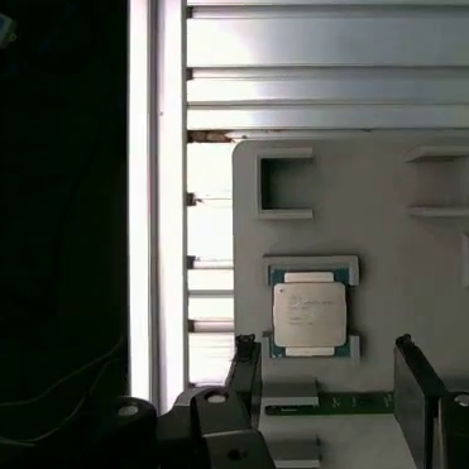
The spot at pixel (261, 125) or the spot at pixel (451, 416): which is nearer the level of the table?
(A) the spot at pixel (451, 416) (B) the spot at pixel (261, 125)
(B)
